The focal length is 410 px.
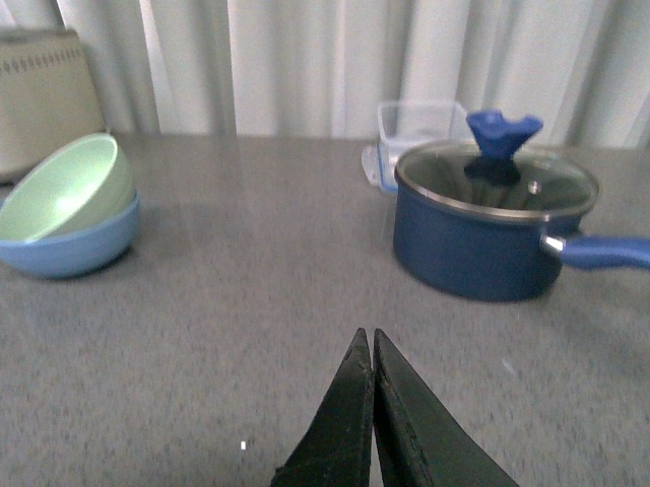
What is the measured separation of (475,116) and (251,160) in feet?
1.268

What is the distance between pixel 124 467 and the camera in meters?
0.226

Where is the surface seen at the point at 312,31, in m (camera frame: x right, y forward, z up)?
(-0.022, 0.674, 0.363)

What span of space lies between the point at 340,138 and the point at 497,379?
549 mm

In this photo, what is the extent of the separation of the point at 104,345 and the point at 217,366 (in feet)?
0.307

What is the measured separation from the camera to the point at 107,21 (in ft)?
2.228

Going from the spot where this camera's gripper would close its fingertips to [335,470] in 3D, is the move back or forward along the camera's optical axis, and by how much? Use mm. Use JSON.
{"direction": "back", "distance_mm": 42}

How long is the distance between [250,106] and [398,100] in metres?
0.269

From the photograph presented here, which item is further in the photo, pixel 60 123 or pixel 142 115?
pixel 142 115

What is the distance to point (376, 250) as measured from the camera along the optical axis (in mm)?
418

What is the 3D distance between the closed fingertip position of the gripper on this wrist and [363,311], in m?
0.240

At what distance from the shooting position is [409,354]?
29.7 cm

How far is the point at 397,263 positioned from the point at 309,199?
0.568 feet

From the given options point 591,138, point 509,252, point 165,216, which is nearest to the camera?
point 509,252

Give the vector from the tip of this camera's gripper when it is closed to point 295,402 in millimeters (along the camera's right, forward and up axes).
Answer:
(-28, 162, -78)

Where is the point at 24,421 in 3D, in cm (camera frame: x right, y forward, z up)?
(-18.8, 25.0, -10.8)

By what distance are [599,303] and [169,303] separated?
372 millimetres

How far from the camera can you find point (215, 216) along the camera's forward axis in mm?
483

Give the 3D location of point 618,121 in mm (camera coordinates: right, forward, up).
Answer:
(507, 694, 221)

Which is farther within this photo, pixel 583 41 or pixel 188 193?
pixel 583 41

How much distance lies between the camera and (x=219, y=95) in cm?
75.7

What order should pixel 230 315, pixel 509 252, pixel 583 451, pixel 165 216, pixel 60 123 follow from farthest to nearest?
pixel 60 123 → pixel 165 216 → pixel 230 315 → pixel 509 252 → pixel 583 451

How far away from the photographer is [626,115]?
0.682 m

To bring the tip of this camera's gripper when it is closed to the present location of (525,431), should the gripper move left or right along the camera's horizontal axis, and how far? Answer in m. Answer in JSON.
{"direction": "right", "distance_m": 0.114}

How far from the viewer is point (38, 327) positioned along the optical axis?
32.0cm

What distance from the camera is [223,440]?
0.785 ft

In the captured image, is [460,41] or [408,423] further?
[460,41]
